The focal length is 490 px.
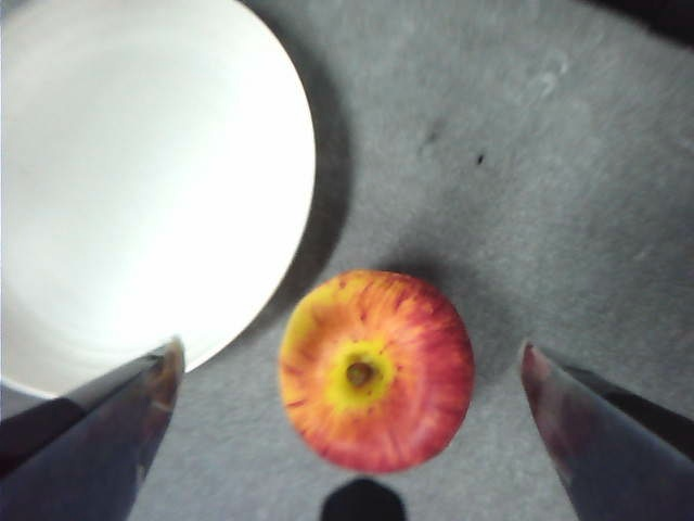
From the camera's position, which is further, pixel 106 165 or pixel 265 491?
pixel 106 165

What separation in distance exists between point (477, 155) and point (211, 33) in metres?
0.14

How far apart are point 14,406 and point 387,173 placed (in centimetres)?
21.7

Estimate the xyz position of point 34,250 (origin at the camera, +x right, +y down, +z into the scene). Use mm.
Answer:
(-162, -4, 248)

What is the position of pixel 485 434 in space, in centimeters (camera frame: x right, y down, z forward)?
(5.5, 7.5, 20.8)

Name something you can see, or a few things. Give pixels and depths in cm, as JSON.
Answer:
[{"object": "apple", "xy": [376, 371], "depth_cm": 15.9}, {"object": "plate", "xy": [136, 183], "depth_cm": 24.8}]

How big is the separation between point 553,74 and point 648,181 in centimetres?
6.5

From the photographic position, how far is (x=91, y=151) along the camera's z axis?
25.6cm

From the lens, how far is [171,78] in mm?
250

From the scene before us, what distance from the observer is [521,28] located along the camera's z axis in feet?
0.77

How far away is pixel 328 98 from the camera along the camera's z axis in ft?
0.80

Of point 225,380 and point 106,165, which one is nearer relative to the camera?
point 225,380

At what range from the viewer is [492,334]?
21.4 cm

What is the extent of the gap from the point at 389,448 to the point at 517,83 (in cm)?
17.3

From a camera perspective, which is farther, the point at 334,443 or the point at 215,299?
the point at 215,299

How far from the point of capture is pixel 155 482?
0.742 feet

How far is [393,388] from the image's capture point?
155 millimetres

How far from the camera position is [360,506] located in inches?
8.34
